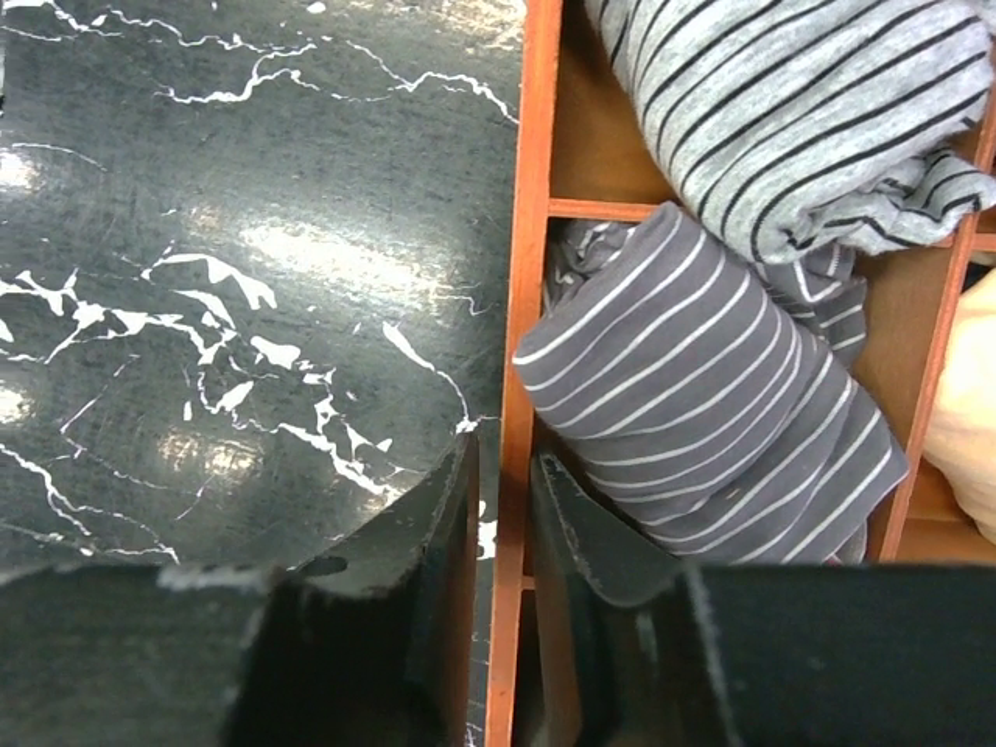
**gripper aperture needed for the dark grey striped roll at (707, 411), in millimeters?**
53 mm

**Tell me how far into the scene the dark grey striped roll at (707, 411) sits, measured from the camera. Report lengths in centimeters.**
11.9 cm

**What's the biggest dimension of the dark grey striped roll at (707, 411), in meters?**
0.082 m

